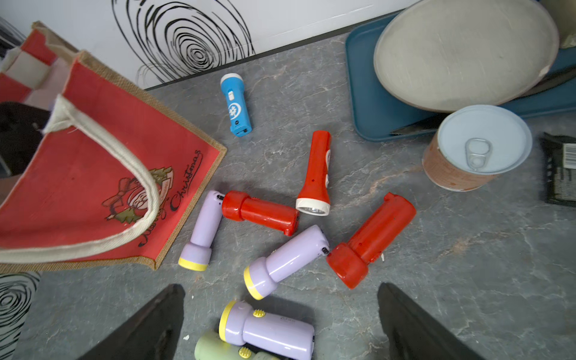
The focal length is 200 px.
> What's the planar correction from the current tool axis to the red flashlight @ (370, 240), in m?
right 0.105 m / down 0.081 m
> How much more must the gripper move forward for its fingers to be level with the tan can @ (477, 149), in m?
0.139 m
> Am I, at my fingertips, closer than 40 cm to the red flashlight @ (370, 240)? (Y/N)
Y
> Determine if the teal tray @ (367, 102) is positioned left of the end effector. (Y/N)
N
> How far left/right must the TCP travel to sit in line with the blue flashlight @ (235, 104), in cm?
left 9.4 cm
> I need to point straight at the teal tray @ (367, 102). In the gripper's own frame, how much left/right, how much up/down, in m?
right 0.136 m / up 0.046 m
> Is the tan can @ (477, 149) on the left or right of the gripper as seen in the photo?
right
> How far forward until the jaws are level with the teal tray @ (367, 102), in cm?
28.2 cm
